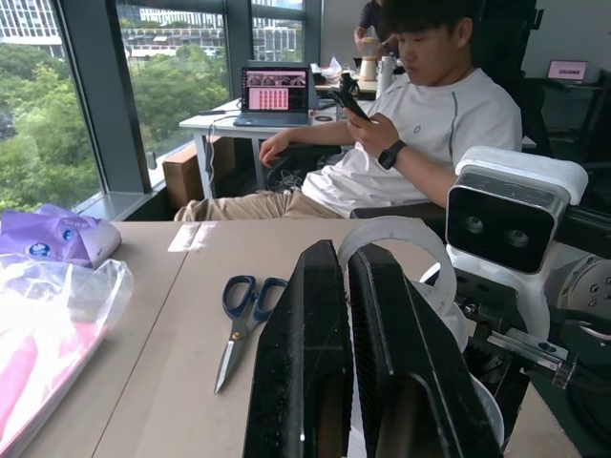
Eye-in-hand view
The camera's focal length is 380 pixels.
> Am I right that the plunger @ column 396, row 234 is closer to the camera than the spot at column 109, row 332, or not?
yes
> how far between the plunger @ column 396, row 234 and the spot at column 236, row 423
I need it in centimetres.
28.8 centimetres
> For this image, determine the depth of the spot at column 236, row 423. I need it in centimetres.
32.4 centimetres
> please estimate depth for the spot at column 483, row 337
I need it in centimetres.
16.5 centimetres
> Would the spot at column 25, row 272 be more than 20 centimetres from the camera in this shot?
yes
